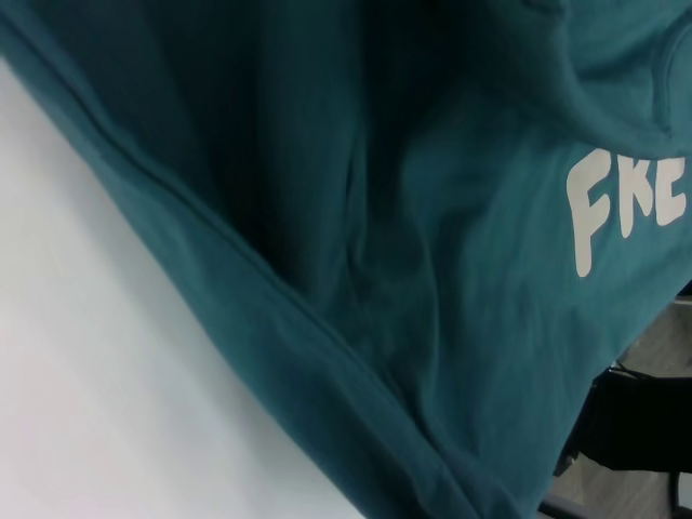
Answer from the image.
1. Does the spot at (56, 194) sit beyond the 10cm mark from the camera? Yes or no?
yes
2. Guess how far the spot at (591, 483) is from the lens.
That's 161cm.
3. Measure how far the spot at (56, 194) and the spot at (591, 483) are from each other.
Estimated: 168cm.
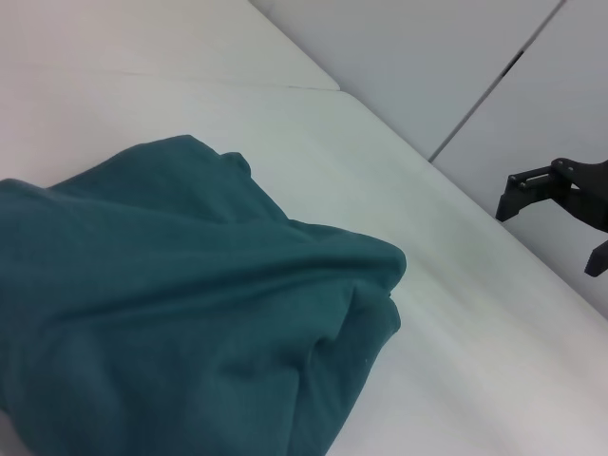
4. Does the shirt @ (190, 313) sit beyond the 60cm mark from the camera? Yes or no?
no
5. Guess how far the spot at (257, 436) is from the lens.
That's 26cm.
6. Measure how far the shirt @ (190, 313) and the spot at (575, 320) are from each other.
Estimated: 61cm.
